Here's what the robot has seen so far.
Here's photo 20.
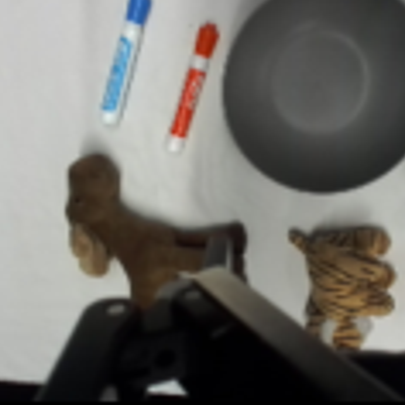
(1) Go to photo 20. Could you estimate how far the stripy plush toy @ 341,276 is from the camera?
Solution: 15.2 inches from the camera.
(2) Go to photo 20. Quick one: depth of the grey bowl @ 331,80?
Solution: 14.9 inches.
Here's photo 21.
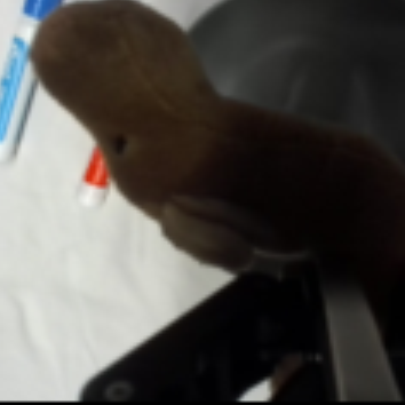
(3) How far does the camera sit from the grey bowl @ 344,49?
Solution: Its depth is about 9.8 inches.
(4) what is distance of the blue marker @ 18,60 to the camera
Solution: It's 10.7 inches away.
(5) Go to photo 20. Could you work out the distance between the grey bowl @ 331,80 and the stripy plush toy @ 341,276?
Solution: About 7.4 inches apart.
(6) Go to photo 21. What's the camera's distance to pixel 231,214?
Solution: Maybe 4.5 inches.
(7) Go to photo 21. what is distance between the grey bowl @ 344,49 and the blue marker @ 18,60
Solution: Around 8.0 inches.
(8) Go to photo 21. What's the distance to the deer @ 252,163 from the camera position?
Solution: Somewhere near 4.4 inches.
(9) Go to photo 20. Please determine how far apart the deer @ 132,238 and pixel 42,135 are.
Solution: The distance is about 5.4 inches.
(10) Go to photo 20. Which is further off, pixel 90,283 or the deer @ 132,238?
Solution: Pixel 90,283 is further.
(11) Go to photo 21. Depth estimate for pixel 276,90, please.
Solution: Roughly 10.4 inches.
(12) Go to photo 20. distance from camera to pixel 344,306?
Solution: I'd estimate 15.7 inches.
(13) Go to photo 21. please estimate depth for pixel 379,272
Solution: Around 4.4 inches.
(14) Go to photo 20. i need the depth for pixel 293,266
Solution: Maybe 18.0 inches.
